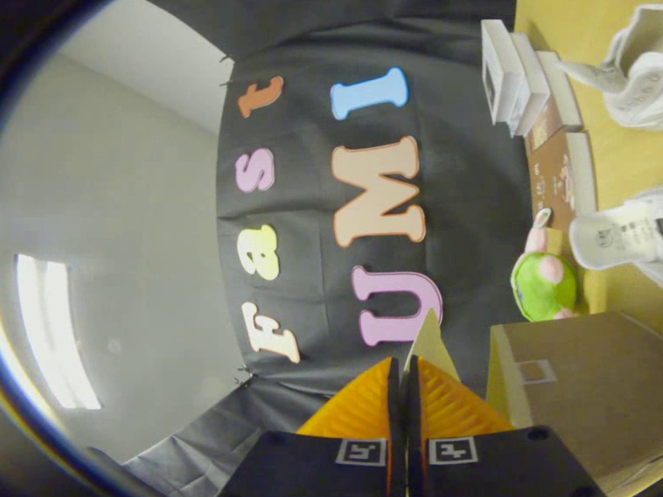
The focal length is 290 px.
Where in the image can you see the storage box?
(609, 395)

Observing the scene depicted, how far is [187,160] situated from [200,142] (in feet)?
0.54

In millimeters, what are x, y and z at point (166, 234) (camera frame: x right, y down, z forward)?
(-1117, -98, 1669)

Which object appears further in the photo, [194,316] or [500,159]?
[194,316]

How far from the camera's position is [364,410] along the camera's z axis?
91 millimetres

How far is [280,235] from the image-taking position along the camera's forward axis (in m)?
1.20

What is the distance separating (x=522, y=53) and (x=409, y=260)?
795 millimetres

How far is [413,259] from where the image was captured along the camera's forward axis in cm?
94.6

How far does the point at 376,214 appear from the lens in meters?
0.98

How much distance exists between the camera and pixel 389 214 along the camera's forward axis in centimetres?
96.0

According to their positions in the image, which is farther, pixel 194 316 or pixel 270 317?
pixel 194 316

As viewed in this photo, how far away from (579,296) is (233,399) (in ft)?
5.57

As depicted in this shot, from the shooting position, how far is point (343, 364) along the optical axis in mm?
1176

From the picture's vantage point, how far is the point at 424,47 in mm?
765

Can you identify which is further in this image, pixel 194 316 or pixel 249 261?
pixel 194 316

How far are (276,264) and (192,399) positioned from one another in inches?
47.70

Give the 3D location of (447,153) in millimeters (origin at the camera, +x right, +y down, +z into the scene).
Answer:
(363, -359, 828)

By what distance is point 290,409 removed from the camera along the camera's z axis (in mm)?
1209
